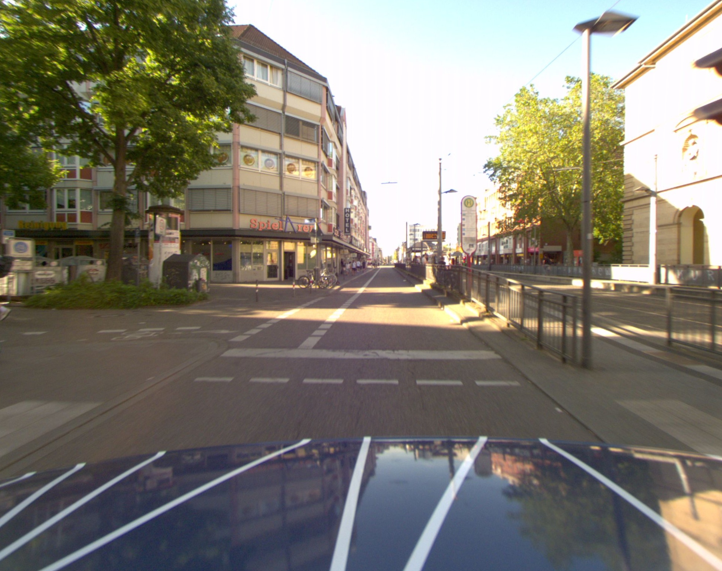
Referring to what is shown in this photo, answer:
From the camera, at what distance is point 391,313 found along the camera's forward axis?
10318 mm

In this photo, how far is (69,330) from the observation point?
841 centimetres

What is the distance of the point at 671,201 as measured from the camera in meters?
21.8

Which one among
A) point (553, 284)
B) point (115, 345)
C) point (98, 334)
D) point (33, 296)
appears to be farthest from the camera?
point (553, 284)

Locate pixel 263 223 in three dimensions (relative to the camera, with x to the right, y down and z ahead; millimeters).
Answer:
(-6612, -4212, 23233)

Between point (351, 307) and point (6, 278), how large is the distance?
913 cm

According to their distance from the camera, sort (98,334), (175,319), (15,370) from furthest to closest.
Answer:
(175,319), (98,334), (15,370)

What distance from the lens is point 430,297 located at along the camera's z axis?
13.9 metres

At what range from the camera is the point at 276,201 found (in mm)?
24707

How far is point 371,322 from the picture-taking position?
9.51 metres

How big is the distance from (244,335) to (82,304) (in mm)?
7056

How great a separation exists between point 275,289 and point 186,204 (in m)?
9.65

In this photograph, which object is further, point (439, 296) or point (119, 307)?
point (439, 296)

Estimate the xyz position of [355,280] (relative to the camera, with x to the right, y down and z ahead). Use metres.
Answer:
(-0.51, -0.53, 30.71)

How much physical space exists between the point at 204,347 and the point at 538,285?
18629mm

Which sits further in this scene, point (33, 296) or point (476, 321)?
point (33, 296)

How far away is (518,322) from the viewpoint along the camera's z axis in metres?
7.40

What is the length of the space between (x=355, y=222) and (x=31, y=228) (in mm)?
36544

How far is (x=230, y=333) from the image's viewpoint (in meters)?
8.10

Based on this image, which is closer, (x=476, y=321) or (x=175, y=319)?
(x=476, y=321)

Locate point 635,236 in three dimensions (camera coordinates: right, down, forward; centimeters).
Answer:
(2105, -375, 2566)

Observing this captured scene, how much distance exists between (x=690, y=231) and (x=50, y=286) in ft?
110

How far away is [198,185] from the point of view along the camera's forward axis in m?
23.2
